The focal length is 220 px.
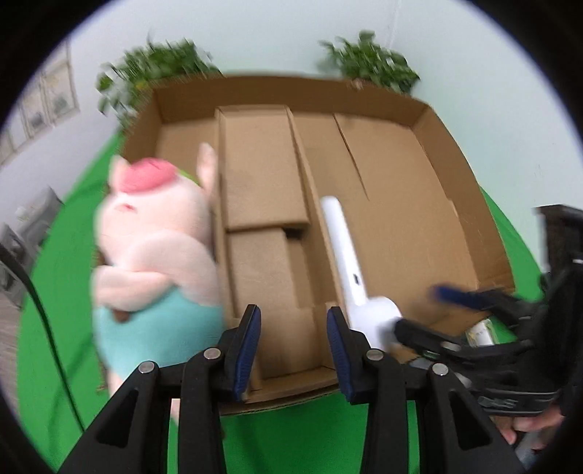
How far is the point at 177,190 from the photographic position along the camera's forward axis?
0.121m

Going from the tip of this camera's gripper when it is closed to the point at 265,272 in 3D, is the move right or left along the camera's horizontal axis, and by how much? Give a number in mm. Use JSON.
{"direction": "left", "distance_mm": 23}

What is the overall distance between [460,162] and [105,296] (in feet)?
1.419

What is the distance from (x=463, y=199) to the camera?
0.268m

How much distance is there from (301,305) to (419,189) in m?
0.245

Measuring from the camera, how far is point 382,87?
0.840 feet

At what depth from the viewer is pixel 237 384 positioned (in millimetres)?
66

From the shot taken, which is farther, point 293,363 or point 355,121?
point 355,121

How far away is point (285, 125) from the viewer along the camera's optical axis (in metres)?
0.203

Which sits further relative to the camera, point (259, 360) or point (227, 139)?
point (227, 139)

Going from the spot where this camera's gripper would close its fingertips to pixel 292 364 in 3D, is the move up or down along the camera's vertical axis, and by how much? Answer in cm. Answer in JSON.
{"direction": "down", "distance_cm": 5.1}

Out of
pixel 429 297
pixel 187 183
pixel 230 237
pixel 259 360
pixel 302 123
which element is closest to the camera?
pixel 187 183

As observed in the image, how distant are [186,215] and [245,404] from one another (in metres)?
0.121

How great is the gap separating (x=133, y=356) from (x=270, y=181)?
166 mm

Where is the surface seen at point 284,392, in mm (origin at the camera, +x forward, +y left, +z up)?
(120, 6, -88)

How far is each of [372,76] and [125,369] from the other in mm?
1116

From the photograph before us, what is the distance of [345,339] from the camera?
3.52 inches

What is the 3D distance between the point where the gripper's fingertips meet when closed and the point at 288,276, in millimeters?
48

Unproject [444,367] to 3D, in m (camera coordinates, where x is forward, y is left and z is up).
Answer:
(0.063, -0.058, -0.045)

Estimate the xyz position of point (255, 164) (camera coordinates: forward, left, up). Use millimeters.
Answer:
(185, 35, 77)

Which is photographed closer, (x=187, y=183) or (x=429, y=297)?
(x=187, y=183)

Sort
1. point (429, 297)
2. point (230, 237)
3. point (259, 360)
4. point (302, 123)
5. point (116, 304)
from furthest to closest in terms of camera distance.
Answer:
point (302, 123) > point (429, 297) > point (230, 237) > point (259, 360) > point (116, 304)

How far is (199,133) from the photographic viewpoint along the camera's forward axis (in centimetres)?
25.6

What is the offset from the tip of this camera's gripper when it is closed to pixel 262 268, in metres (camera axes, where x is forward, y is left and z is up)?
(0.043, 0.025, 0.022)

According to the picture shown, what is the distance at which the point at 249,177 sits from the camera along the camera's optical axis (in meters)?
0.181

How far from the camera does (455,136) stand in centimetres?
59.2

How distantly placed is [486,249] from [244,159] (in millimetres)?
338
